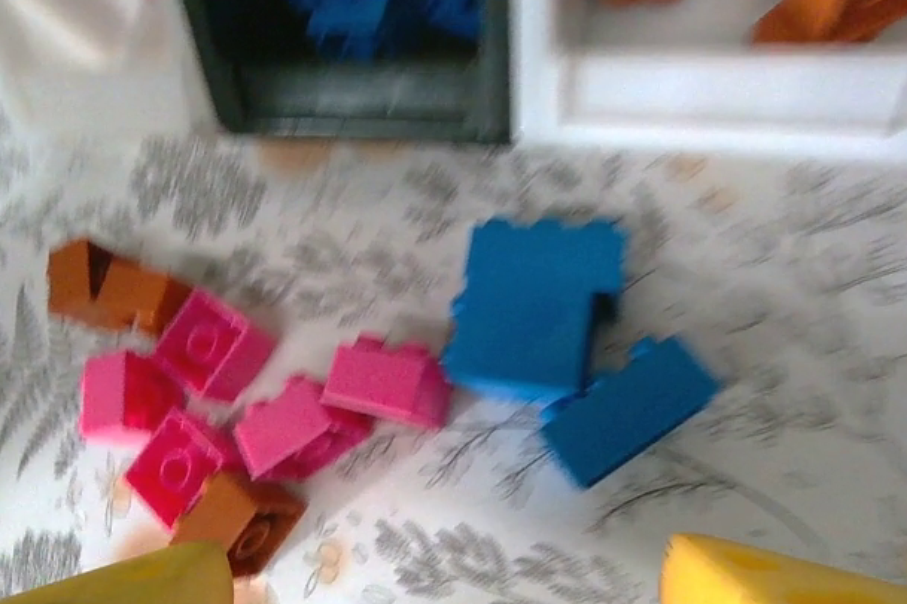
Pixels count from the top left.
Operator: Camera's-eye view: which sideways move, right or left, would risk hitting the orange-brown brick located at <247, 516>?
Robot: left
Operator: If y grows downward from the top of the photo, does the orange-brown brick located at <247, 516> have a bigger y than the blue brick located at <635, 405>?
Robot: yes
Operator: If you edit the photo so the blue brick located at <635, 405> and the orange-brown brick located at <247, 516> trade places, would the orange-brown brick located at <247, 516> then be on the left or right of the blue brick located at <635, 405>?
Robot: right
Operator: If a laser pointer's dot moved from the pink brick located at <212, 347> to the blue brick located at <635, 405> on a screen displaying this picture, would it travel right or left?
Robot: right
